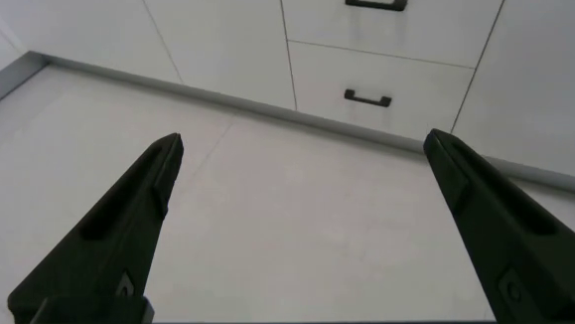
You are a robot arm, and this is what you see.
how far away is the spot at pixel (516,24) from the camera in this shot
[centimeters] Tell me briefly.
About 51.3 cm from the camera.

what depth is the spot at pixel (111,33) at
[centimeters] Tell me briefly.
About 99.6 cm.

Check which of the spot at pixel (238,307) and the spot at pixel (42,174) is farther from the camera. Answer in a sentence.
It's the spot at pixel (42,174).

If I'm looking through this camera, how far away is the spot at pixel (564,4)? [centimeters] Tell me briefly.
47.1 cm, roughly.

